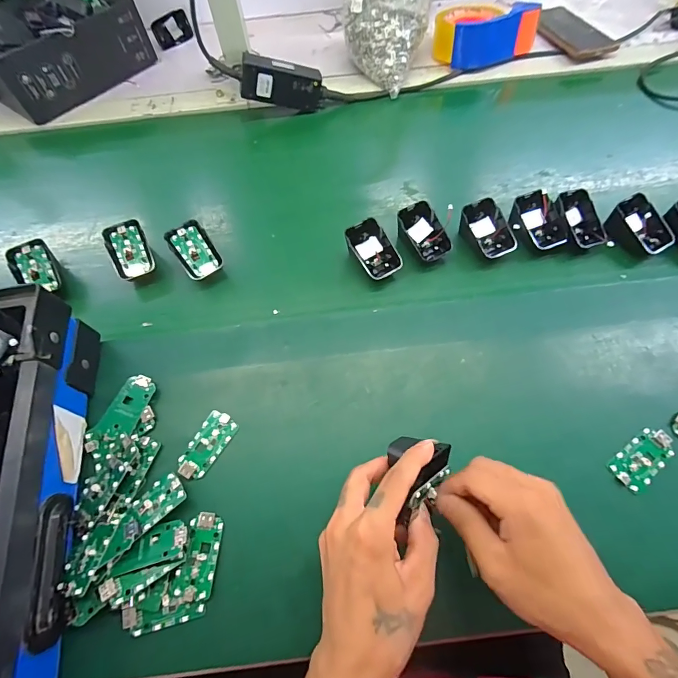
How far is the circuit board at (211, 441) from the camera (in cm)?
36.0
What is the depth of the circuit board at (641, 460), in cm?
34.3
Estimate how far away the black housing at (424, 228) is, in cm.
45.0
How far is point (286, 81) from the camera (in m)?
0.540
